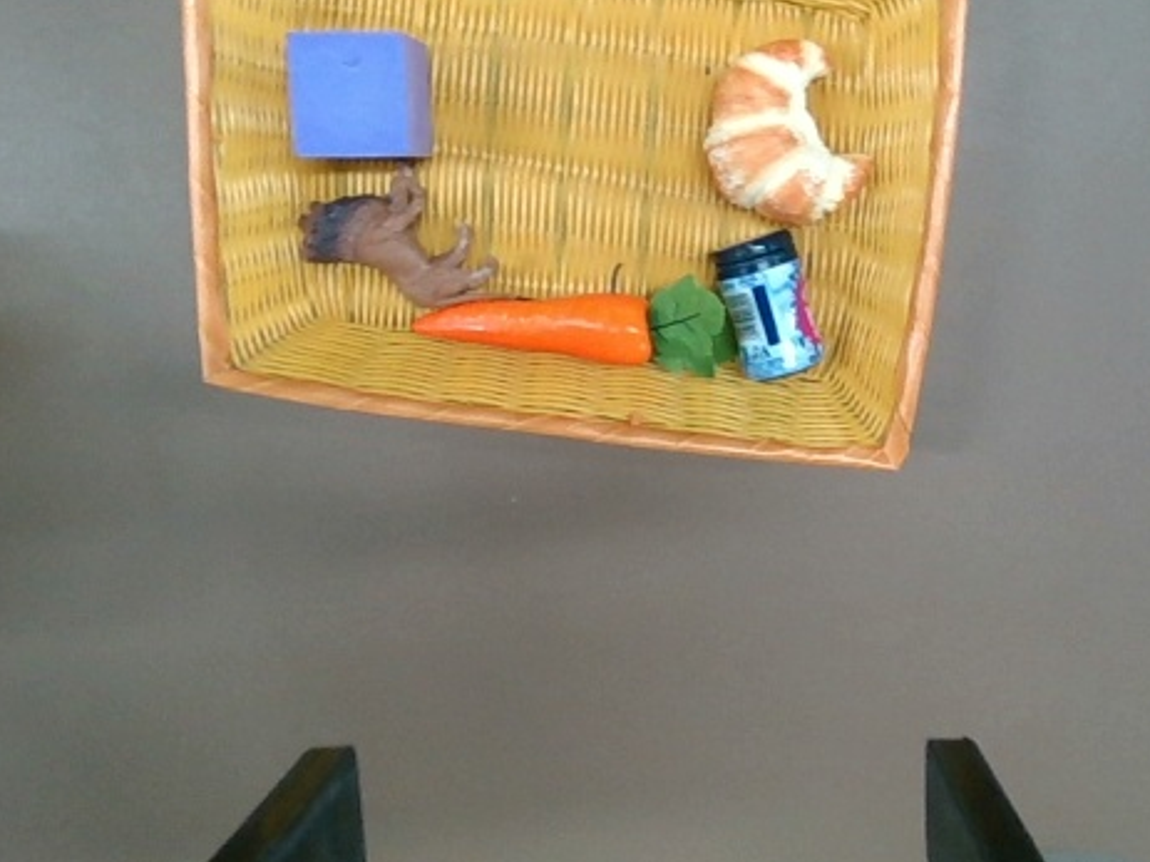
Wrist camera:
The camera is 0.576 metres above the table.
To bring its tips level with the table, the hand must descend 0.427 metres.
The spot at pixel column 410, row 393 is 0.049 metres above the table.
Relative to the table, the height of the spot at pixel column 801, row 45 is 0.031 metres.
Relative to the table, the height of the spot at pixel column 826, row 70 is 0.020 metres.
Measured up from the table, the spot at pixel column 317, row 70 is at 0.060 metres.
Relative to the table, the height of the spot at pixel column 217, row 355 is 0.059 metres.
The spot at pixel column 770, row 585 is 0.000 metres above the table.
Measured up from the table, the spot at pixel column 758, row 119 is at 0.043 metres.
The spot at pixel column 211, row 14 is 0.061 metres above the table.
